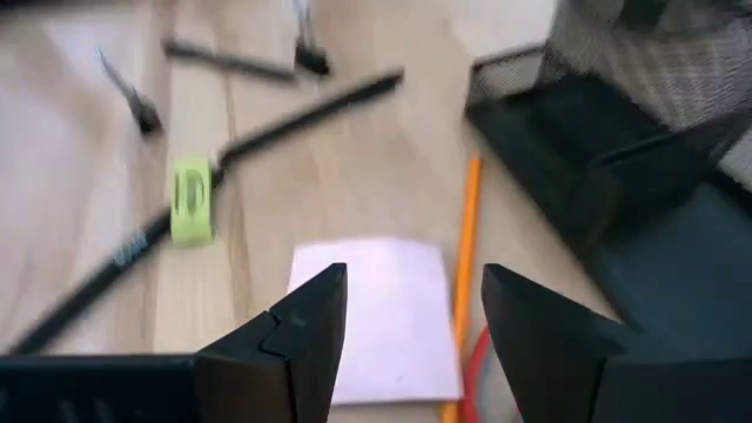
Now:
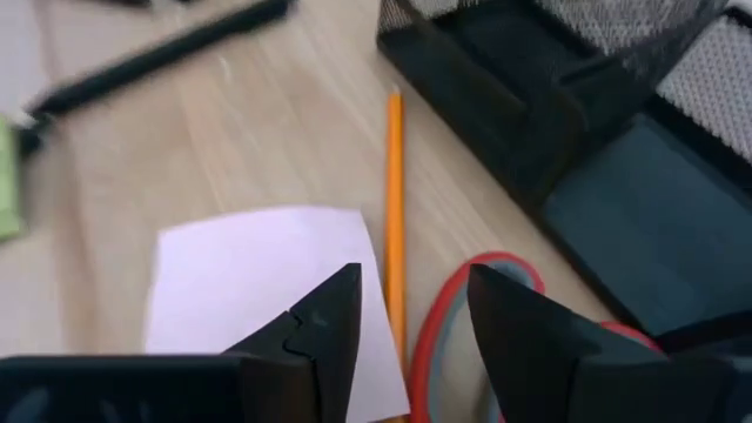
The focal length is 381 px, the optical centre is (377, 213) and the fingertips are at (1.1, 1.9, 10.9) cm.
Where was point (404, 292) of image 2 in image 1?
[468, 314]
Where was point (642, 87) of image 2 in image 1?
[698, 163]
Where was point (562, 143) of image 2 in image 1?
[607, 207]
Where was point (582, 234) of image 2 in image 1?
[626, 283]
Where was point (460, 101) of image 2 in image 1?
[529, 165]
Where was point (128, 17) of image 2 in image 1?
[282, 91]
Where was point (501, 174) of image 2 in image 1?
[561, 226]
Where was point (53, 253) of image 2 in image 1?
[227, 255]
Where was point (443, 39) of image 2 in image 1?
[511, 115]
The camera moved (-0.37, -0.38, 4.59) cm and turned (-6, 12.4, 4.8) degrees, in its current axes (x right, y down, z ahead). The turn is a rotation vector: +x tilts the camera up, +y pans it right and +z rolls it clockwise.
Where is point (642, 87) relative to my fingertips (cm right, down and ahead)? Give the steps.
Match in image 1: (698, 163)
Lens distortion: small
With the camera's turn undone = (698, 163) rotated by (6, -12.4, -4.8) degrees = (576, 111)
Disparity in x = 576 − 642 = -66 px
Pixels from centre = 576 − 377 = 199 px
Depth = (focal length × move right − pixels from centre × move ahead) ÷ disparity = (381 × (-0.37) − 199 × 4.59) ÷ (-66) = (-140.97 − 913.41) ÷ (-66) = -1054.38 ÷ (-66) = 16.0 cm
Right of the camera = (x − centre x) × depth ÷ focal length = (642 − 377) × 16.0 ÷ 381 = 11.1 cm
Down from the camera = (y − centre y) × depth ÷ focal length = (87 − 213) × 16.0 ÷ 381 = -5.3 cm
Offset = (right, down, depth) − fingertips = (11.1, -5.3, 16.0) − (1.1, 1.9, 10.9) = (10.0, -7.2, 5.1) cm
Would the fingertips close on that exact spot? no
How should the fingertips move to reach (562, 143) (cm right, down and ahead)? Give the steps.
Match in image 1: (607, 207)
Lens distortion: small
With the camera's turn undone = (607, 207) rotated by (6, -12.4, -4.8) degrees = (505, 155)
Disparity in x = 505 − 562 = -57 px
Pixels from centre = 505 − 377 = 128 px
Depth = (focal length × move right − pixels from centre × move ahead) ÷ disparity = (381 × (-0.37) − 128 × 4.59) ÷ (-57) = (-140.97 − 587.52) ÷ (-57) = -728.49 ÷ (-57) = 12.8 cm
Right of the camera = (x − centre x) × depth ÷ focal length = (562 − 377) × 12.8 ÷ 381 = 6.2 cm
Down from the camera = (y − centre y) × depth ÷ focal length = (143 − 213) × 12.8 ÷ 381 = -2.4 cm
Offset = (right, down, depth) − fingertips = (6.2, -2.4, 12.8) − (1.1, 1.9, 10.9) = (5.1, -4.3, 1.9) cm
Would the fingertips close on that exact spot? no
